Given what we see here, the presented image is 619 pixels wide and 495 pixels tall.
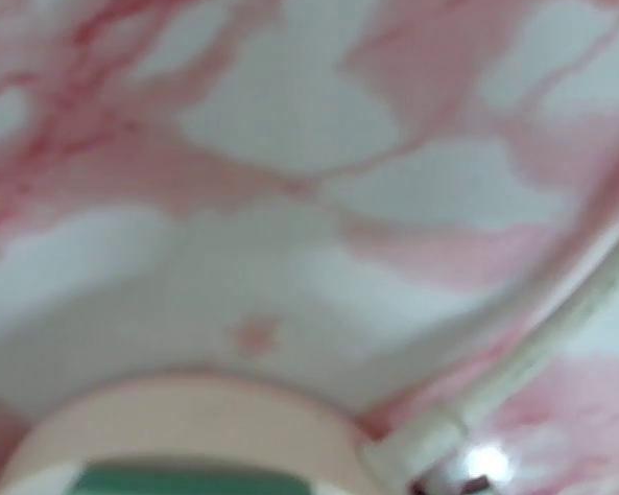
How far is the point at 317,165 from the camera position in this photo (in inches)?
5.05

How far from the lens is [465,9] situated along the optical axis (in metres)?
0.121

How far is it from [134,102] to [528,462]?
0.116 meters

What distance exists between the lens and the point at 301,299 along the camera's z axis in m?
0.136

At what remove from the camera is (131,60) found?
0.121m

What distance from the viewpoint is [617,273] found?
133 mm

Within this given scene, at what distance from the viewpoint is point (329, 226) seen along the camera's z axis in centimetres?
13.2

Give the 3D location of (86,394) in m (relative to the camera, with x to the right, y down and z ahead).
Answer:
(-0.046, 0.031, 0.140)

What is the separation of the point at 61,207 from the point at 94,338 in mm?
28

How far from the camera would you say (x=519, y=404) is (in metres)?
0.145

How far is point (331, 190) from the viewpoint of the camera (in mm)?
130

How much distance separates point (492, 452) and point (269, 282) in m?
0.065

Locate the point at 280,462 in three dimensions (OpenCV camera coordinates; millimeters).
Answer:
(-4, 37, 117)

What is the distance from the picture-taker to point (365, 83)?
0.124 metres

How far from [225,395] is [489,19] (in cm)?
8.7

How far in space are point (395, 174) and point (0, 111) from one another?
76mm

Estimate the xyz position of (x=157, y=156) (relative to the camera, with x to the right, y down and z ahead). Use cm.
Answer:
(-2.8, -1.7, 12.6)

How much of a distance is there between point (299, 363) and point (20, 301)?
0.190 ft
